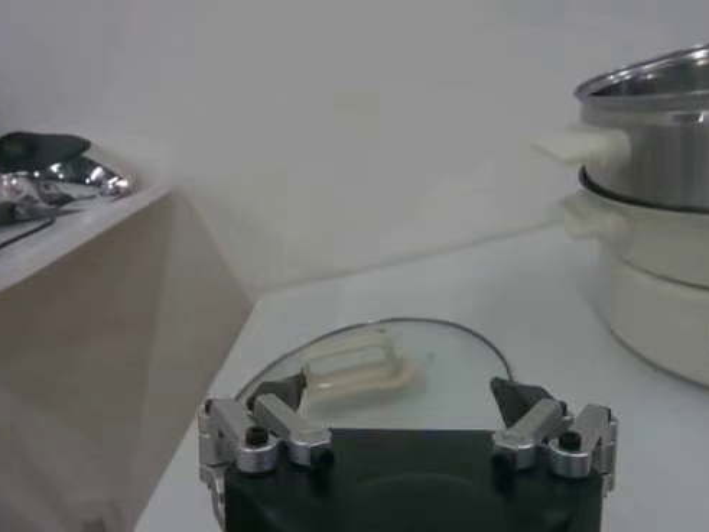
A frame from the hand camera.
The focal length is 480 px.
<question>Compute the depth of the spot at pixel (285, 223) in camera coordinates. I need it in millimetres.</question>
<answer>734 mm</answer>
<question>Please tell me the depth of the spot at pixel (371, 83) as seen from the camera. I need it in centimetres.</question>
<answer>64.6 cm</answer>
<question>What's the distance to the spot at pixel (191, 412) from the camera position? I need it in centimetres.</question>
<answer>88.1 cm</answer>
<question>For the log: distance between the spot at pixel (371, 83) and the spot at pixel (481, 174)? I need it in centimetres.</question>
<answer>20.0 cm</answer>
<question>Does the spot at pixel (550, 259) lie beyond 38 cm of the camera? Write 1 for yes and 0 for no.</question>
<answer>1</answer>
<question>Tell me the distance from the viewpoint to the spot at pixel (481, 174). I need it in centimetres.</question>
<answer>67.6 cm</answer>
